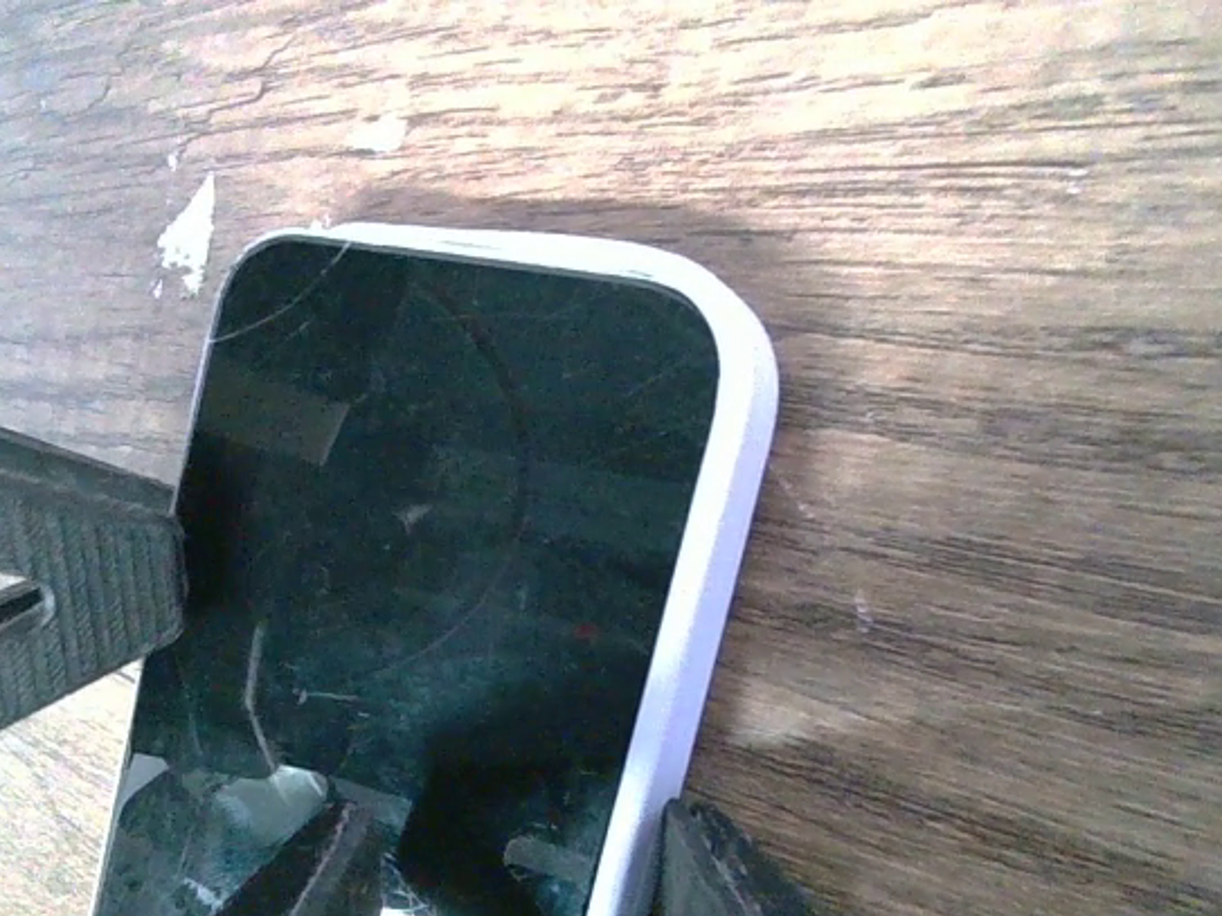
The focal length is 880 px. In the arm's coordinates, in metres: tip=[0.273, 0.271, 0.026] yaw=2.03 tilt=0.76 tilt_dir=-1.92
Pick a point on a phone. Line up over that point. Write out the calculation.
Phone: pixel (480, 448)
Going straight down, the gripper lands at: (518, 857)
Offset right in the picture ≈ -0.002 m
Offset up in the picture ≈ 0.044 m
Picture right, in the arm's axes = (cos(yaw), sin(yaw)) = (cos(2.03), sin(2.03)) = (-0.443, 0.896)
Picture up, in the arm's axes = (-sin(yaw), cos(yaw)) = (-0.896, -0.443)
Move = offset right · picture right + offset up · picture up = -0.002 · (-0.443, 0.896) + 0.044 · (-0.896, -0.443) = (-0.039, -0.021) m
New position = tip + move = (0.273, 0.271) + (-0.039, -0.021) = (0.234, 0.250) m
Distance to move = √((-0.039)² + (-0.021)²) = 0.044 m
Lined up to begin with (within 0.02 m)? 0.044 ≥ 0.02, so no
